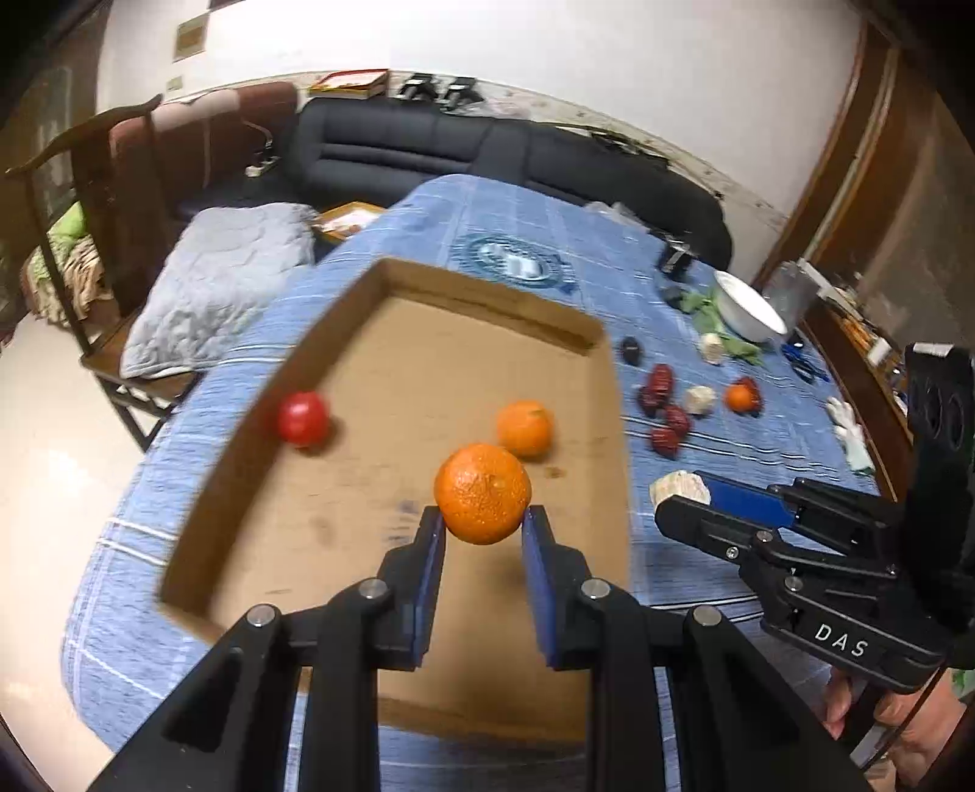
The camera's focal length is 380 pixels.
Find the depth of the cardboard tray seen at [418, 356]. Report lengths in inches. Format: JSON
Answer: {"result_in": 10.6}
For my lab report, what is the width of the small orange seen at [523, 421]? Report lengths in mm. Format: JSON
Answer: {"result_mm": 34}
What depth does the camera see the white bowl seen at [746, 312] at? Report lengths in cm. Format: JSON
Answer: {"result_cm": 42.9}
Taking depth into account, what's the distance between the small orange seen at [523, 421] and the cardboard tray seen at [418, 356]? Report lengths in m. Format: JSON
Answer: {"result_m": 0.100}
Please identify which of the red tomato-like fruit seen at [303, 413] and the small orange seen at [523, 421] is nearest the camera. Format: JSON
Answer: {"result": "red tomato-like fruit"}
